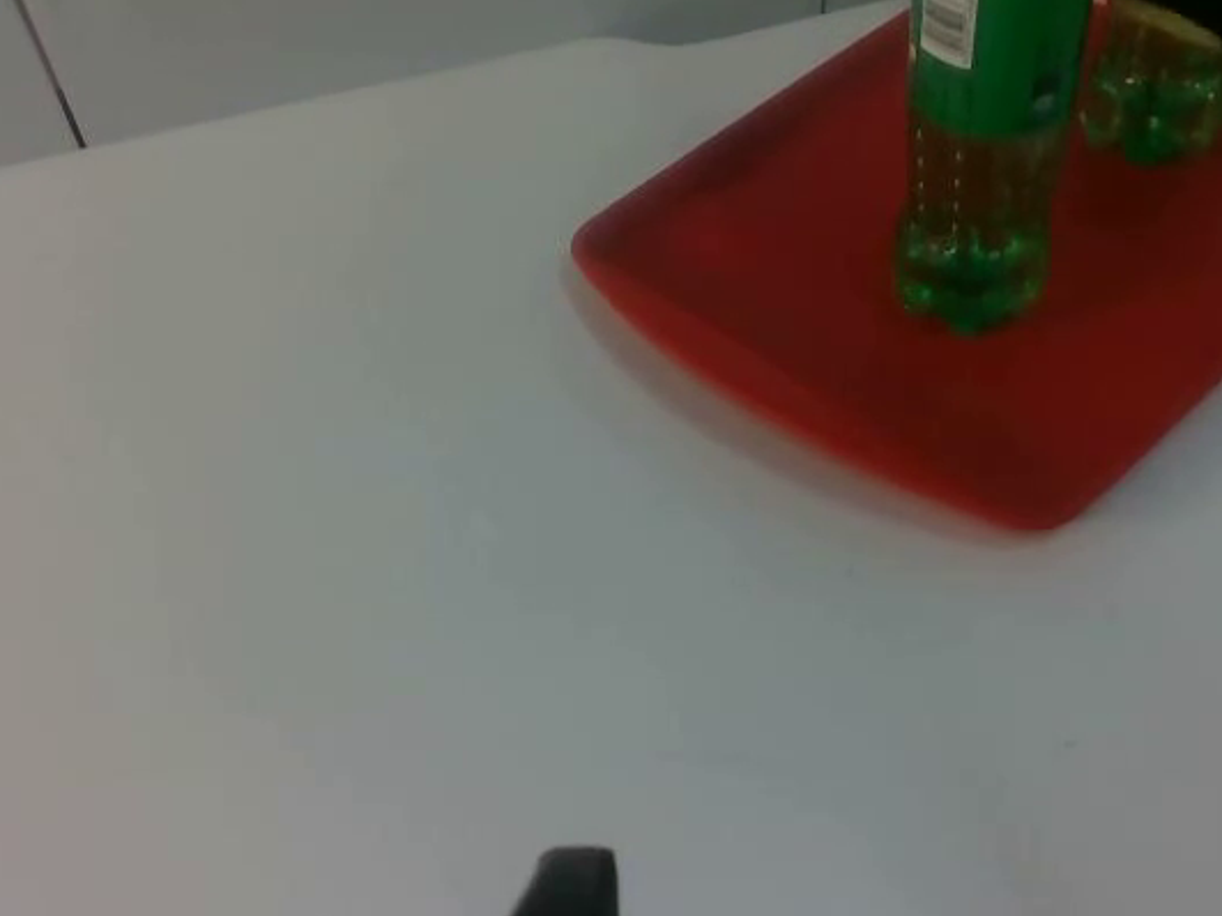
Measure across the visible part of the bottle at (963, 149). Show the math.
True span ~ 5.4 cm
Opposite edges: (910, 146), (1059, 157)
Span in the image = sqrt((1059 - 910)**2 + (157 - 146)**2) = 149 px
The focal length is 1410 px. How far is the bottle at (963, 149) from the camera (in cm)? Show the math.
Depth = focal length * true span / span in the image = 1410 * 5.4 / 149 = 51.1 cm
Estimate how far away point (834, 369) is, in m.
0.571
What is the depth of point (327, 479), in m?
0.552
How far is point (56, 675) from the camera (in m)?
0.497
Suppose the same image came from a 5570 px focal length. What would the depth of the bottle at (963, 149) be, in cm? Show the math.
Depth = focal length * true span / span in the image = 5570 * 5.4 / 149 = 201.9 cm
